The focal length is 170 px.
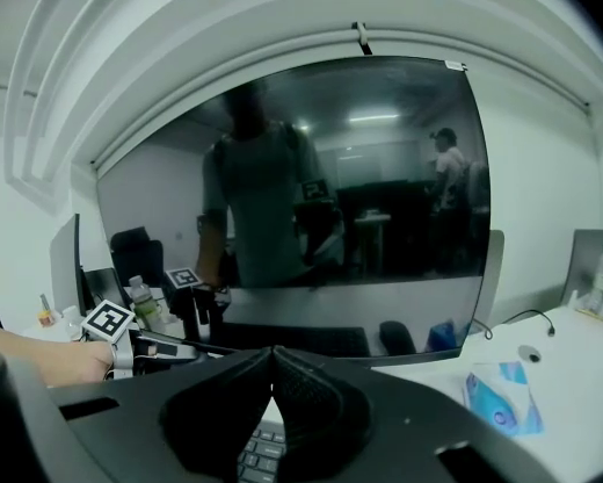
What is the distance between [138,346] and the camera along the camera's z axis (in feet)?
0.535

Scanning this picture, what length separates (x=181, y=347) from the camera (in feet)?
0.698

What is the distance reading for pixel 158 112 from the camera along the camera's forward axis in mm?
607

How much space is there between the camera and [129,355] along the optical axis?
0.136m

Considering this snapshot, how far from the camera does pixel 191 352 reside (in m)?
0.219

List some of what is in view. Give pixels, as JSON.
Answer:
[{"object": "monitor", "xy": [369, 170]}]
